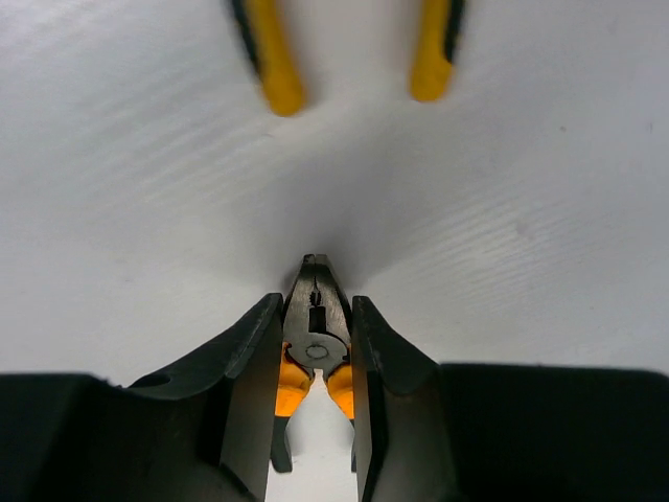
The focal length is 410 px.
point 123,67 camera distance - 108 millimeters
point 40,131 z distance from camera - 116 millimeters
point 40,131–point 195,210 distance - 48 millimeters
